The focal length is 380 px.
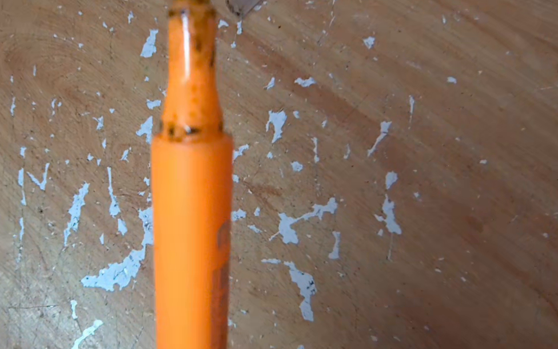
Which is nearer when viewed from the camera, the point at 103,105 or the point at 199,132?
the point at 199,132

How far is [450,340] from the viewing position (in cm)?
21.7

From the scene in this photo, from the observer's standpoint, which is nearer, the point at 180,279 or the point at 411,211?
the point at 180,279

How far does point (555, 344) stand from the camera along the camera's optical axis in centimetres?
22.2

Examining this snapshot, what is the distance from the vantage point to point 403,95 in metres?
0.249

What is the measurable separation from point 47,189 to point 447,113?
24.1cm

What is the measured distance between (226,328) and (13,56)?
260 millimetres

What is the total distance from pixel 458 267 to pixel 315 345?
0.084m

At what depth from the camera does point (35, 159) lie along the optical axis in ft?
0.718

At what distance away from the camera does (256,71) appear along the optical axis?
246 millimetres

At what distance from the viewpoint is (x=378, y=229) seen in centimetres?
22.8

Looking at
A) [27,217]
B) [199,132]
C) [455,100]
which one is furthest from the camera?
[455,100]

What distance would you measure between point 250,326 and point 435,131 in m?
0.147

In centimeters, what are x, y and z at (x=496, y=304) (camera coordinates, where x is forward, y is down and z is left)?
(22.4, 6.3, -10.7)

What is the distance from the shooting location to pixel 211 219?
0.062 m

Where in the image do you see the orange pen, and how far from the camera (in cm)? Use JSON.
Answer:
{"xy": [191, 223], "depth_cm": 6.1}

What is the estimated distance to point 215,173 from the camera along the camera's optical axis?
61mm

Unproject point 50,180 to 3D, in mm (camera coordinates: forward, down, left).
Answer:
(217, 3, 143)
